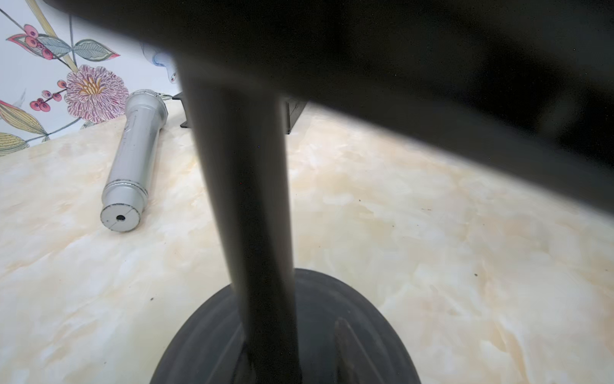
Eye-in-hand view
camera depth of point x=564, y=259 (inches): 6.7
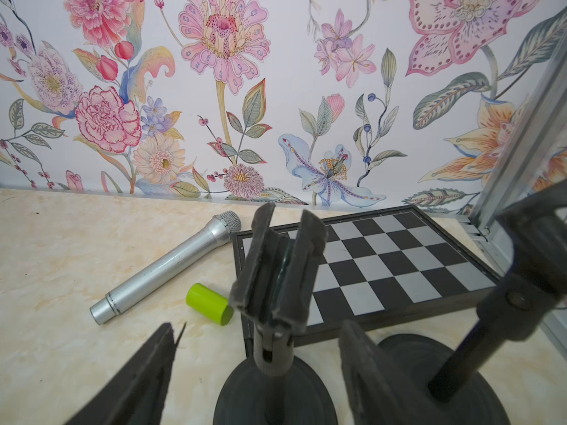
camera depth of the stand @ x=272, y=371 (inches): 5.5
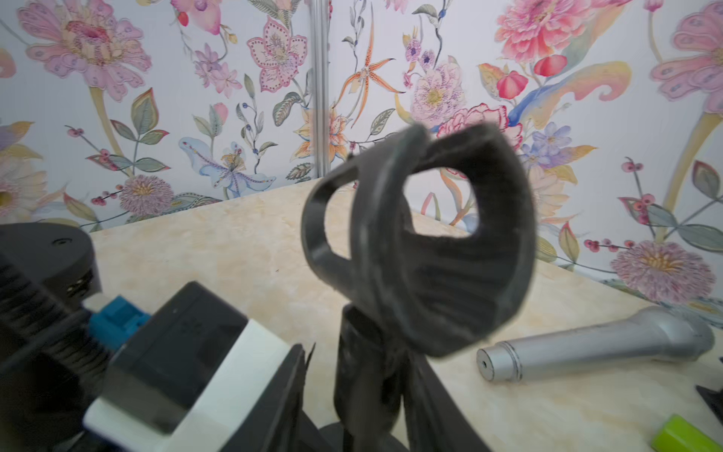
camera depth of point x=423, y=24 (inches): 19.6
